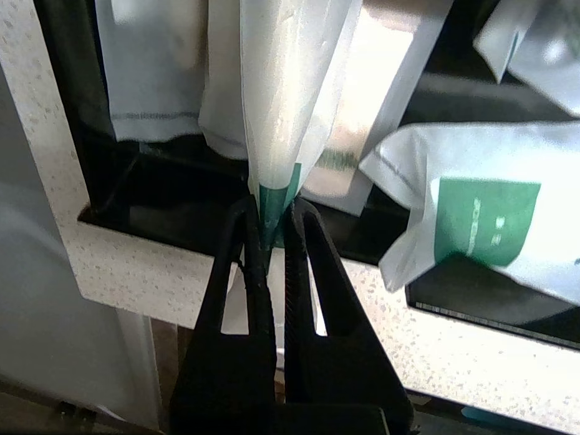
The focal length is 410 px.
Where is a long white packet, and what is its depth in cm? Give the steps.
Position in the image: (516, 191)
Endpoints: (498, 124), (500, 272)
Span in pixels = sqrt((500 - 498)**2 + (272 - 124)**2) = 148 px
True span ~ 4.4 cm
Distance from the camera = focal length * true span / span in pixels = 410 * 4.4 / 148 = 12.2 cm
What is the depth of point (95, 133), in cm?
14.3
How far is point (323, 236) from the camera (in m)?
0.108
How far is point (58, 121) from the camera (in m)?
0.197
